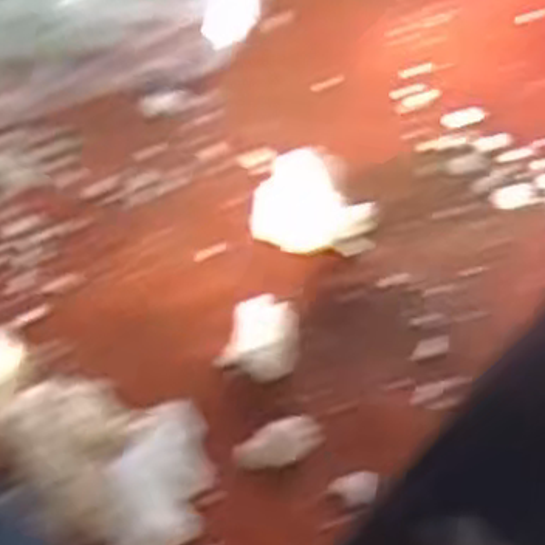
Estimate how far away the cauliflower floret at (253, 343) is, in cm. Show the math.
Opposite edges: (277, 298), (251, 378)
Physical size ≈ 3.7 cm
Apparent size = √((277 − 251)² + (378 − 298)²) = 84 px
Focal length ≈ 1100 px
Distance = focal length × physical size ÷ apparent size = 1100 × 3.7 ÷ 84 = 48.5 cm
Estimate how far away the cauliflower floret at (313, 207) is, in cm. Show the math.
Opposite edges: (250, 205), (378, 206)
Physical size ≈ 6.1 cm
Apparent size = √((378 − 250)² + (206 − 205)²) = 128 px
Distance = focal length × physical size ÷ apparent size = 1100 × 6.1 ÷ 128 = 52.4 cm
